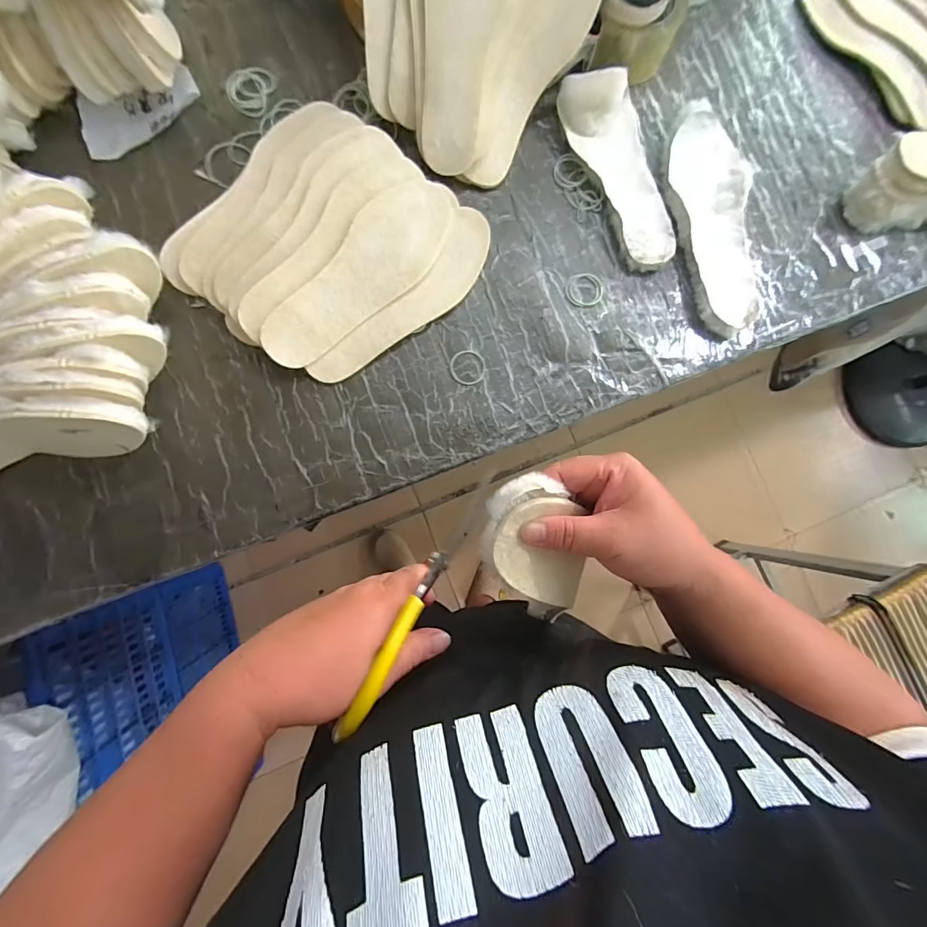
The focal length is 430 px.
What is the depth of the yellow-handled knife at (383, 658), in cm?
25.7
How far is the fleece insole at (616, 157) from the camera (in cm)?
52.8
